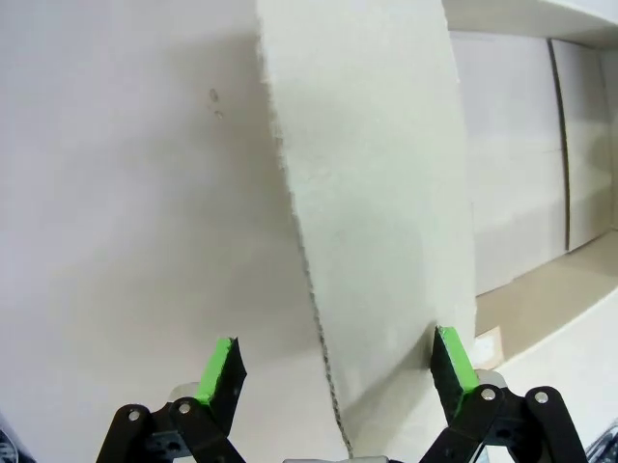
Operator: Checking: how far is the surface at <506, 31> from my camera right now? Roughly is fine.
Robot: Estimated at 25 centimeters.
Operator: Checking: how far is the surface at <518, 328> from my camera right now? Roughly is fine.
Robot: Estimated at 25 centimeters.
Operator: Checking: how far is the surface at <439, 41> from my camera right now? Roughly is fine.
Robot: Estimated at 13 centimeters.
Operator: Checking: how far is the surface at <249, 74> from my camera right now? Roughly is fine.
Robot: Estimated at 23 centimeters.
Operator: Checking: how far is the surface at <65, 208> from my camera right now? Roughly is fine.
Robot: Estimated at 22 centimeters.
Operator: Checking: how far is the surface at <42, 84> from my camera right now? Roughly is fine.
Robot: Estimated at 20 centimeters.
